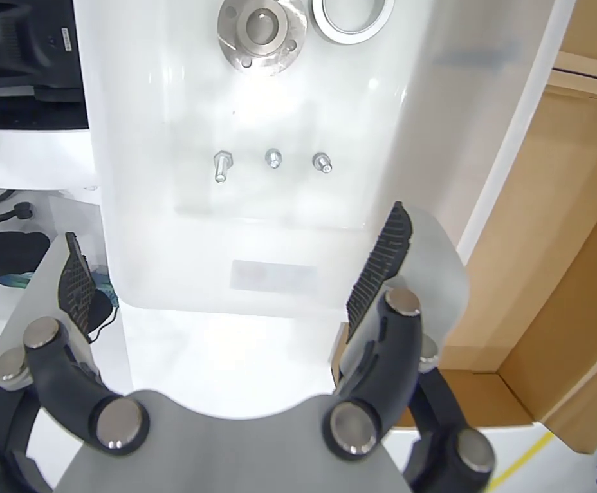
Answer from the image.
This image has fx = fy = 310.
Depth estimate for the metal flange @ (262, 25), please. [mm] ~168 millimetres
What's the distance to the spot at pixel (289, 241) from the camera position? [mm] ~269 millimetres
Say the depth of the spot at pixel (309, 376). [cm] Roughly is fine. ~39 centimetres
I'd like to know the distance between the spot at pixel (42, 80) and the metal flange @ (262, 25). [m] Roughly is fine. ~0.59 metres
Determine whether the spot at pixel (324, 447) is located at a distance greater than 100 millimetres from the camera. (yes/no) no
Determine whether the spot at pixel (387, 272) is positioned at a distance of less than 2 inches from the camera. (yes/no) no
